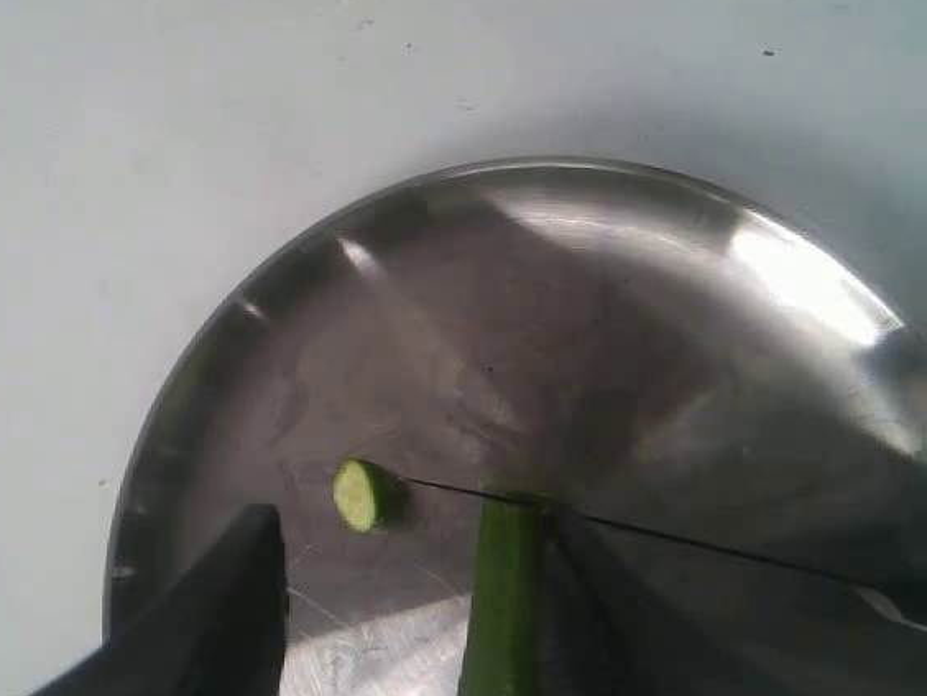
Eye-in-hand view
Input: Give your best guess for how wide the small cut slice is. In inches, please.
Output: 0.9
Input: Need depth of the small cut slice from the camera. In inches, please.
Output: 9.7
